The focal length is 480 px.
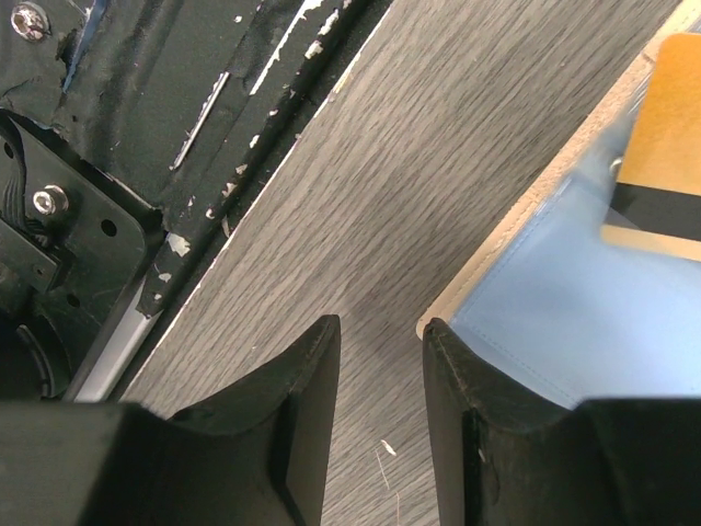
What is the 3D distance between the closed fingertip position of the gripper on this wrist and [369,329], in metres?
0.02

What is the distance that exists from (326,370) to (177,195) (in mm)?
88

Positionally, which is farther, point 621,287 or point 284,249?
point 284,249

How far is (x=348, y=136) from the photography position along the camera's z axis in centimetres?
14.0

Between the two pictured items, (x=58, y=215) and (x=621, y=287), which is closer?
(x=621, y=287)

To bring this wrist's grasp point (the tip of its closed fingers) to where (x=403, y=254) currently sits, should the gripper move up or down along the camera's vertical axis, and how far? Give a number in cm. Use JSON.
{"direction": "up", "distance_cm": 2.2}

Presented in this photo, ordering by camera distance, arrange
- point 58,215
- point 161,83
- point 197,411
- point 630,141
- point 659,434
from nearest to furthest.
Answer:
1. point 659,434
2. point 197,411
3. point 630,141
4. point 161,83
5. point 58,215

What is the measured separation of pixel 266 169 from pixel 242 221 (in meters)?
0.02

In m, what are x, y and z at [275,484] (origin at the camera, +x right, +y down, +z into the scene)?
(-0.010, 0.030, 0.064)

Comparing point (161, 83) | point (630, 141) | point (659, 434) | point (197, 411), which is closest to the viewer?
point (659, 434)

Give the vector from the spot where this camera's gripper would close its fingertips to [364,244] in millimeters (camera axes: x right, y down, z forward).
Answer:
(-4, -26, 3)

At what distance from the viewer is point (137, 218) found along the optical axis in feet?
0.55

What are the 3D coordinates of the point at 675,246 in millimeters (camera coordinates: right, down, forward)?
(83, -4, 114)

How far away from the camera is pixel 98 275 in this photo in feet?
0.60

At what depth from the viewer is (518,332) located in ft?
0.45

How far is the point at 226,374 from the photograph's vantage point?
0.19 m

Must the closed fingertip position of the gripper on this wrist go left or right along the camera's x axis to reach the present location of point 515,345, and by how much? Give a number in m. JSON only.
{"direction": "right", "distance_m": 0.042}

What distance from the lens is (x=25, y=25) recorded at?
15.1 cm

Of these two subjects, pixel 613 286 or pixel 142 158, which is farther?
pixel 142 158

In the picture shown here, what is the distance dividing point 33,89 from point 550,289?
0.569 ft

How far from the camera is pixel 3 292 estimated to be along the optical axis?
0.641 feet

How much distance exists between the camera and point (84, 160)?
0.551 feet

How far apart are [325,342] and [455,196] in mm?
57

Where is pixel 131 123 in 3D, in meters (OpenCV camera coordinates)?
(-0.070, -0.045, 0.159)

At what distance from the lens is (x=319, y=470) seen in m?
0.10

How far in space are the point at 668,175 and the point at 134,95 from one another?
6.11 inches

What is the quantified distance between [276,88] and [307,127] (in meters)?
0.01
